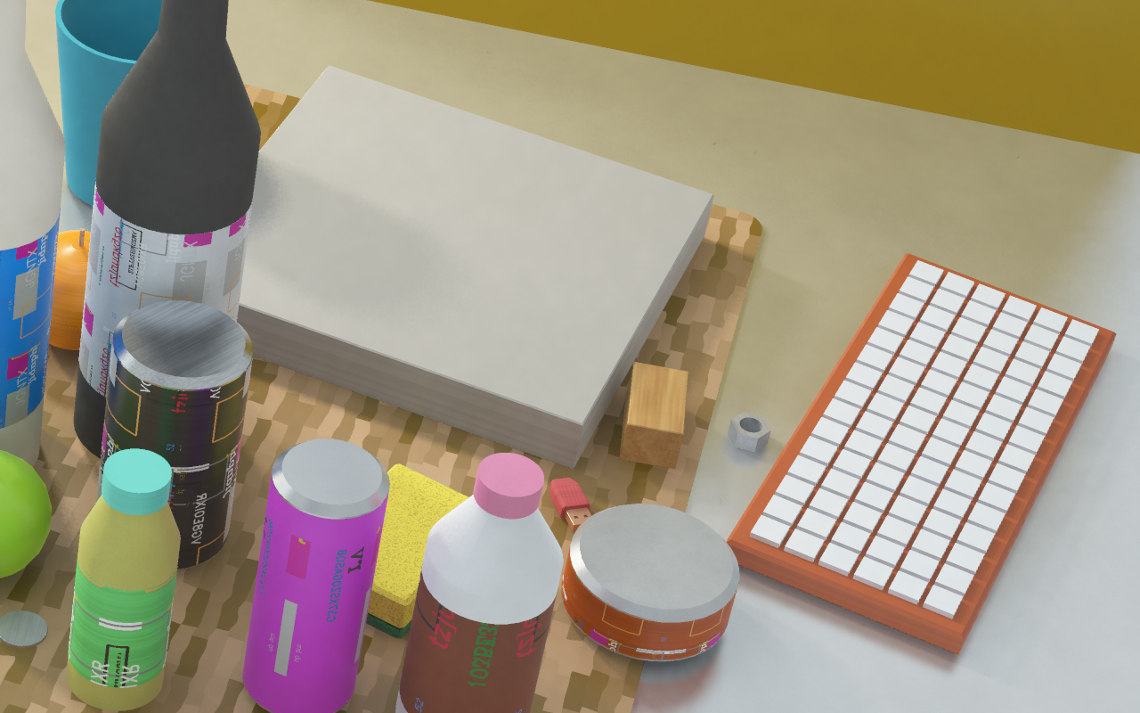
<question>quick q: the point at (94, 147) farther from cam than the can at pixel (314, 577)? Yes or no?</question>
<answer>Yes</answer>
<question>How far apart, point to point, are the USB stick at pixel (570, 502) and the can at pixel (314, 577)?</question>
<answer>~0.23 m</answer>
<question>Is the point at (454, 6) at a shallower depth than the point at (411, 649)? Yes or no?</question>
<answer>No</answer>
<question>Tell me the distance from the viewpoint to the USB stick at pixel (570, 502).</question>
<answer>~1.63 m</answer>
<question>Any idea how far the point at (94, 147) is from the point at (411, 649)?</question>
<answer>~0.42 m</answer>
